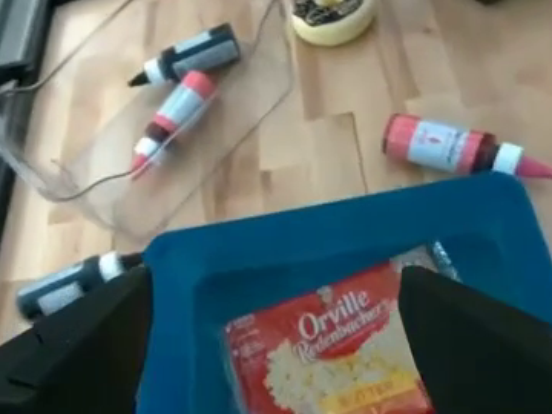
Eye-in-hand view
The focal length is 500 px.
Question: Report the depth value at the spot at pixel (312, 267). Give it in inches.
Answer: 15.2 inches

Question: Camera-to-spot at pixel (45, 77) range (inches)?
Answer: 23.0 inches

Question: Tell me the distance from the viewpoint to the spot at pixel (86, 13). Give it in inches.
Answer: 24.5 inches

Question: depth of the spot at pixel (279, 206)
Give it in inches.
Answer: 16.6 inches

